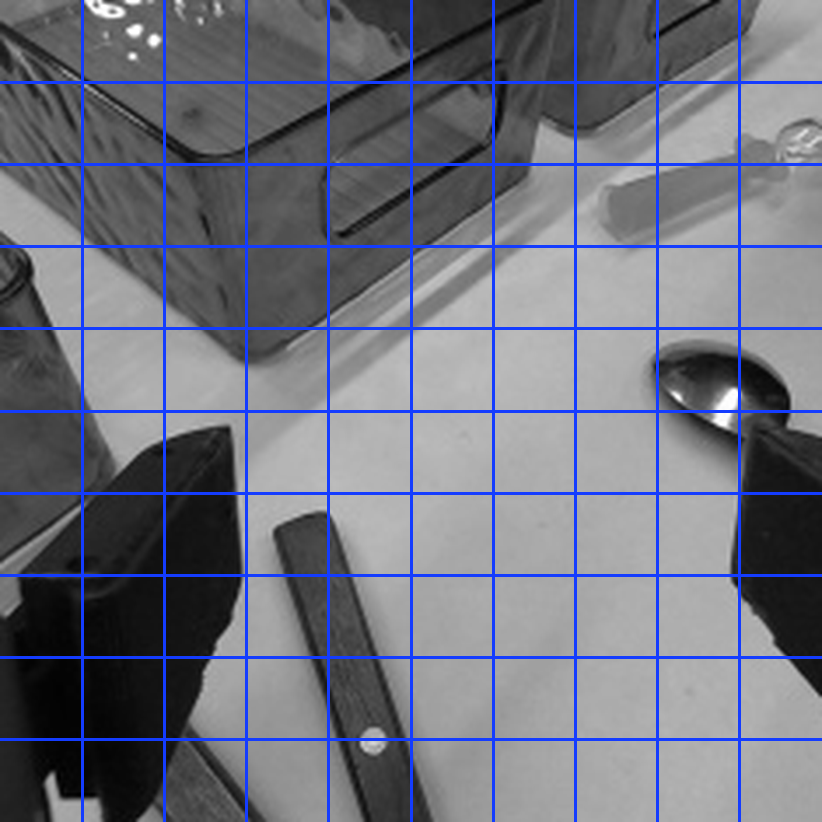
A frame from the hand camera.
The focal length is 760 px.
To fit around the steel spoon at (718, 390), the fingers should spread 4.3 cm.
